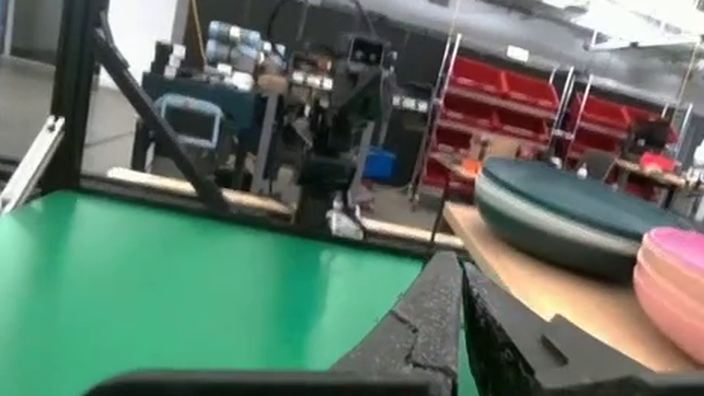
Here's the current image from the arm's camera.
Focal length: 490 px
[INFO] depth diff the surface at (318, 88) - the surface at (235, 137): -2112 millimeters
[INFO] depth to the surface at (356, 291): 611 millimeters
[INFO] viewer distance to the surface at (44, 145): 673 millimeters
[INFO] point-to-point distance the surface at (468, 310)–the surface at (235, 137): 2722 millimeters
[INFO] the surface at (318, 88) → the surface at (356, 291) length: 254 millimeters
